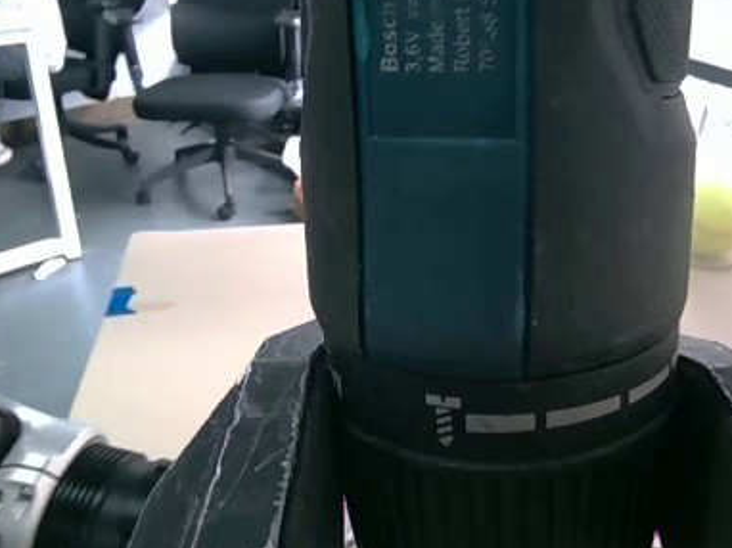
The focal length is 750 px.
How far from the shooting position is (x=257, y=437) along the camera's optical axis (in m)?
0.069

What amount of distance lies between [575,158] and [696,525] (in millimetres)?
42

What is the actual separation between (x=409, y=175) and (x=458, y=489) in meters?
0.031

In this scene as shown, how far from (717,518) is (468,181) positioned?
1.59 inches

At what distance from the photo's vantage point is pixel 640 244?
0.212 feet

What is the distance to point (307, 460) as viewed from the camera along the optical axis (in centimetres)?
7.0

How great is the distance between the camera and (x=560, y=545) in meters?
0.075

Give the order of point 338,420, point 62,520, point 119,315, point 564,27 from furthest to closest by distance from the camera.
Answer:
point 119,315, point 62,520, point 338,420, point 564,27

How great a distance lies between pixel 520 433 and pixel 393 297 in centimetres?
1.7

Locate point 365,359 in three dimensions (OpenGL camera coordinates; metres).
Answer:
(0.000, -0.008, -0.073)

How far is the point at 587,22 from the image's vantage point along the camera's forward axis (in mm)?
59

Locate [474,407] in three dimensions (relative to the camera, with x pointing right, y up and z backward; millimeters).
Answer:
(10, -12, -69)

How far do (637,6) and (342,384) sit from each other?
4.6cm

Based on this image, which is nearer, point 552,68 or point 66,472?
point 552,68

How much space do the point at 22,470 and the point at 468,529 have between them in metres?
0.235

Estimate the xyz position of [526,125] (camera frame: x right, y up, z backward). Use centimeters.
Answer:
(1.3, 1.2, -6.1)

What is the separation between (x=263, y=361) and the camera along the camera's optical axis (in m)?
0.082

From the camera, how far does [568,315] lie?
65mm

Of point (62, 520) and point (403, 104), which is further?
point (62, 520)

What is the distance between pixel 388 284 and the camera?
6.9cm

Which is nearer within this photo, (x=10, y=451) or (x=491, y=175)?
(x=491, y=175)

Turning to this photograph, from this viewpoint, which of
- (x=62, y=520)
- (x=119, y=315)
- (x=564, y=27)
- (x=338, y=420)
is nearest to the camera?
(x=564, y=27)

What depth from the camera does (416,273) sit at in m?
0.067
